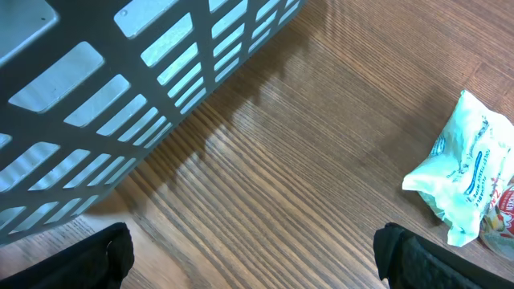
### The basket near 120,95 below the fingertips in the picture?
no

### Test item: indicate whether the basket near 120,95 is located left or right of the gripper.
left

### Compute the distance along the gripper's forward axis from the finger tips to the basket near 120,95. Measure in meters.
0.040

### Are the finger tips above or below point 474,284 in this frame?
above

